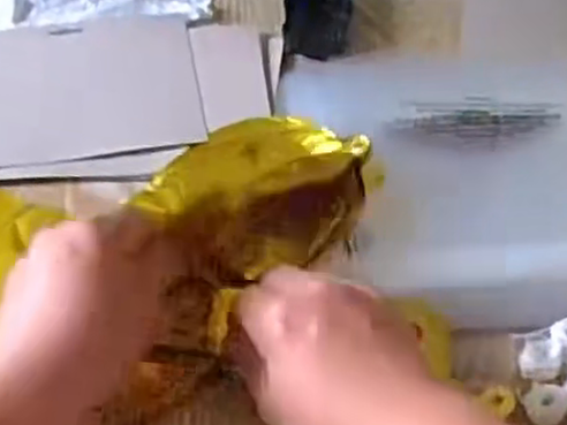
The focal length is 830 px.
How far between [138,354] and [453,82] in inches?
12.73

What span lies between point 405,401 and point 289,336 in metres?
0.055

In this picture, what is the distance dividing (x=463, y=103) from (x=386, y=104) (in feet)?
0.177

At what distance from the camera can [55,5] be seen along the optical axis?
0.690 meters

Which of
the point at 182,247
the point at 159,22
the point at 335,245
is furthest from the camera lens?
the point at 159,22

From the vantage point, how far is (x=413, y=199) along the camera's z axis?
0.528m

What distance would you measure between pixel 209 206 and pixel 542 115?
264 mm

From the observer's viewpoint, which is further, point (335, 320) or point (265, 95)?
point (265, 95)

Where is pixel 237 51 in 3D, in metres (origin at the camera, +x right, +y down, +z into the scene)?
(-0.036, -0.128, 0.645)

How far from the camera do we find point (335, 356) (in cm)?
35.6

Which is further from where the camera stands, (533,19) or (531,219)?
(533,19)

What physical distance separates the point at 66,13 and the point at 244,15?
15.2 centimetres

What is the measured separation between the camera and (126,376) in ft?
1.335

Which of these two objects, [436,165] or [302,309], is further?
[436,165]

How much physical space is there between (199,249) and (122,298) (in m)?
0.047

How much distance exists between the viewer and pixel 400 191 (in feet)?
1.738

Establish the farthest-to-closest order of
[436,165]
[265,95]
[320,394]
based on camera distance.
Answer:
[265,95] > [436,165] > [320,394]

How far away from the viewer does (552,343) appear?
45.3 centimetres

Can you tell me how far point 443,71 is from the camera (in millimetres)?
623

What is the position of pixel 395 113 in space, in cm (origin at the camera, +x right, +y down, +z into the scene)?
(7.9, -7.0, 58.0)

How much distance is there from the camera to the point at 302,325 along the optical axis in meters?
0.364

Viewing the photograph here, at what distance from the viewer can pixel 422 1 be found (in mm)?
668

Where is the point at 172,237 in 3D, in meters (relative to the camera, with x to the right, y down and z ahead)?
(-0.057, 0.013, 0.420)
